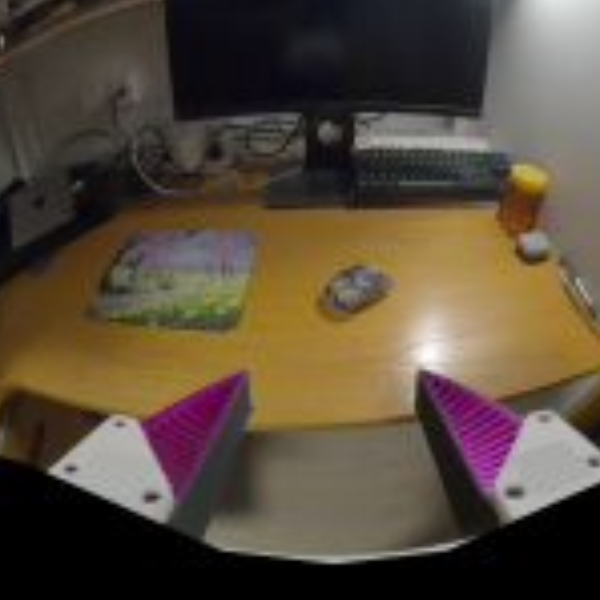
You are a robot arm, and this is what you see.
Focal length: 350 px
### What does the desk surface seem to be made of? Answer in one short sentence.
The desk surface seems to be made of wood.

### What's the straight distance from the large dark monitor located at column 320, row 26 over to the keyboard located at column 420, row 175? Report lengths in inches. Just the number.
13.3

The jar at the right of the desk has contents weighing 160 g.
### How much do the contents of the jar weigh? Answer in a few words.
160 g

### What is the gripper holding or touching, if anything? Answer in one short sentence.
The gripper is not holding or touching anything.

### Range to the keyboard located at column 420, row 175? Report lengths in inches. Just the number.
24.2

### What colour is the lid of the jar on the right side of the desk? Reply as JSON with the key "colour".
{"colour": "yellow"}

